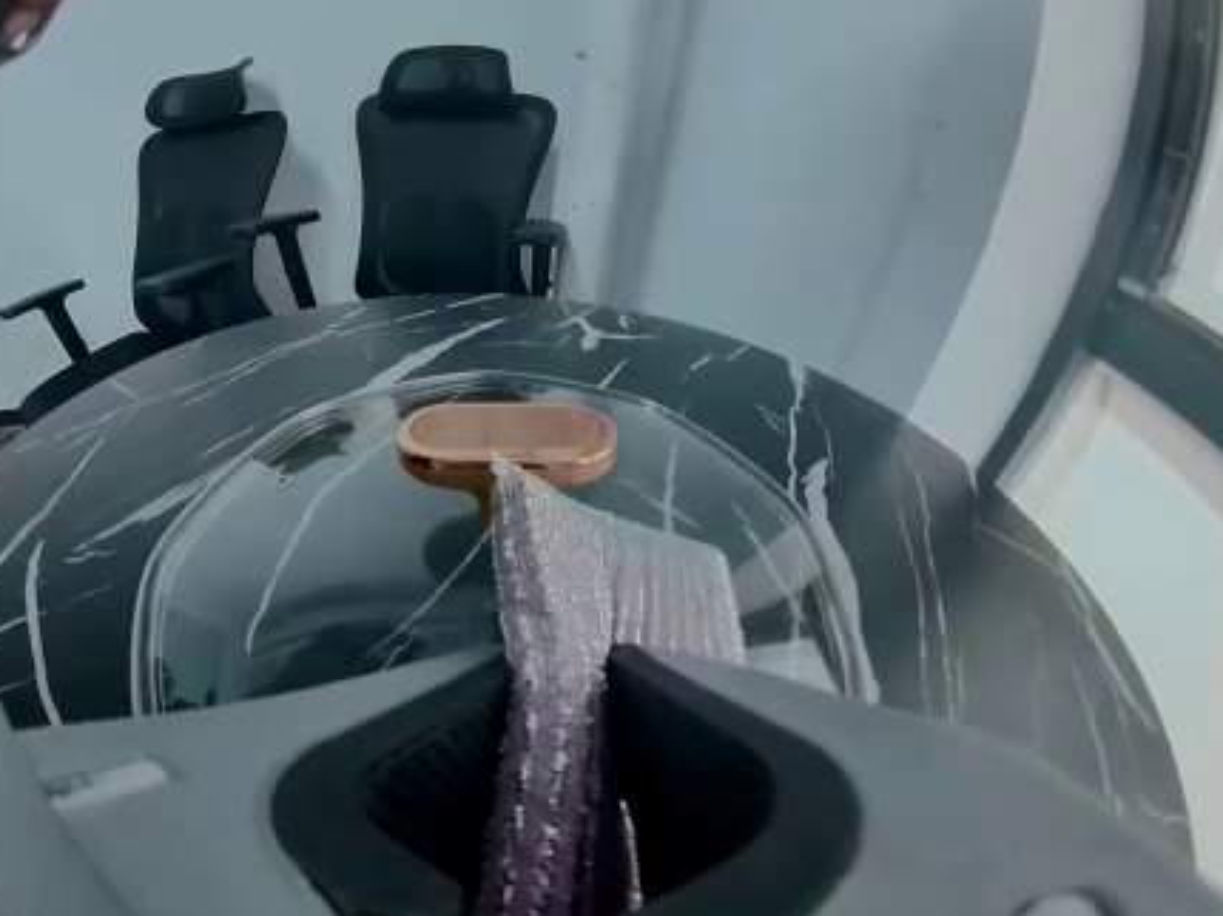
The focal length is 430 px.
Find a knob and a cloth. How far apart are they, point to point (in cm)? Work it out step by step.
Knob: at (507, 445), depth ~ 13.6 cm
Cloth: at (587, 615), depth ~ 10.4 cm
Offset across the image ~ 4.9 cm
Depth offset = 13.6 - 10.4 = 3.2 cm
Distance = sqrt(offset across the image**2 + depth offset**2) = sqrt(4.9**2 + 3.2**2) = 5.9 cm
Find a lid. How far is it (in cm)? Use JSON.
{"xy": [288, 553], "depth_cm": 16.5}
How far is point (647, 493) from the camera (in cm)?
23.3
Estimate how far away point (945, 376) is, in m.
0.338
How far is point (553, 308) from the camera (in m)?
0.473
